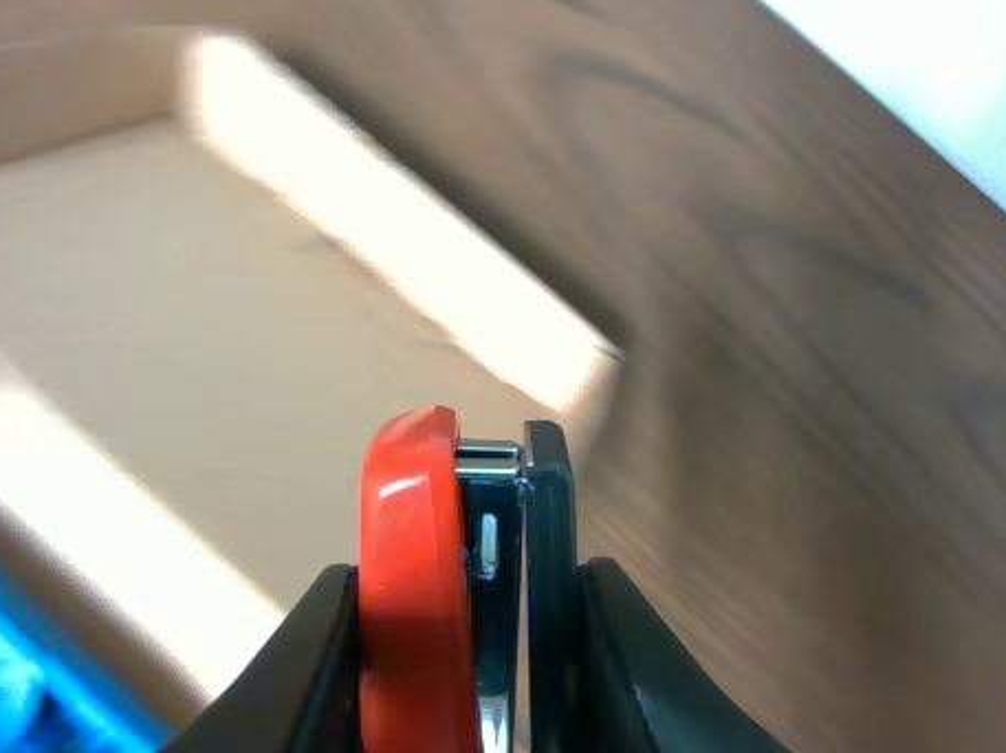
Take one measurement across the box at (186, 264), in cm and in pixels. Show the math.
Actual span: about 22.2 cm
Edges: (40, 596), (276, 63)
Span in the image = sqrt((276 - 40)^2 + (596 - 63)^2) = 583 px
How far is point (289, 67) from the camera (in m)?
0.32
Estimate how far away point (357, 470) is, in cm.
22.1
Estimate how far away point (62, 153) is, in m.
0.24
